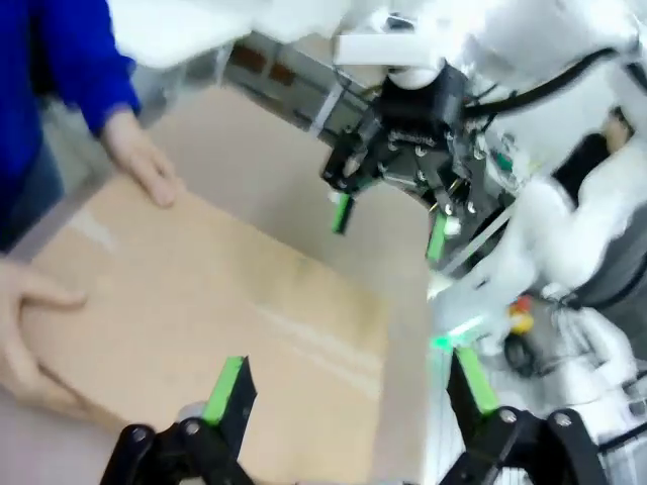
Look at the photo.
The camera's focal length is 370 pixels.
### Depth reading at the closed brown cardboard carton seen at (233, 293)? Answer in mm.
342

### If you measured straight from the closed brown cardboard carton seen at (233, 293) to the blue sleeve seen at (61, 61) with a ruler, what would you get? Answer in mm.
342

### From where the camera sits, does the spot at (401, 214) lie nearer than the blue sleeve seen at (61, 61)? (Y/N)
N.

